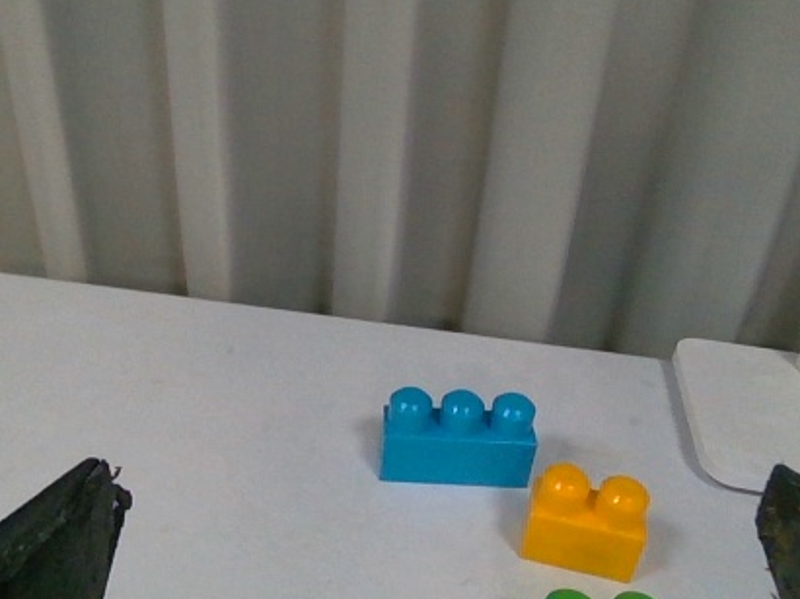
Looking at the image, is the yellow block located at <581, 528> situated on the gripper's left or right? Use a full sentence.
Compared with the jaws, the yellow block located at <581, 528> is off to the right.
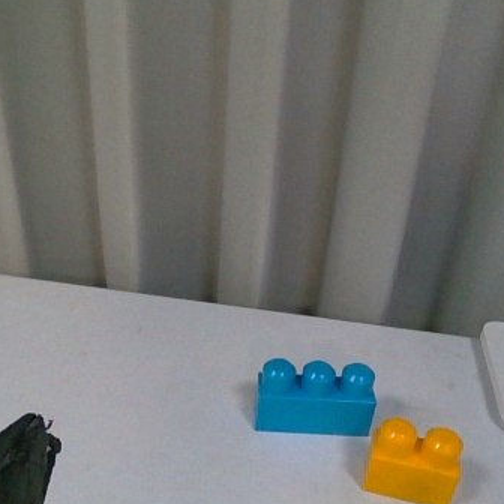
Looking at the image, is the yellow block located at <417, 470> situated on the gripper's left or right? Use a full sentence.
Compared with the jaws, the yellow block located at <417, 470> is off to the right.
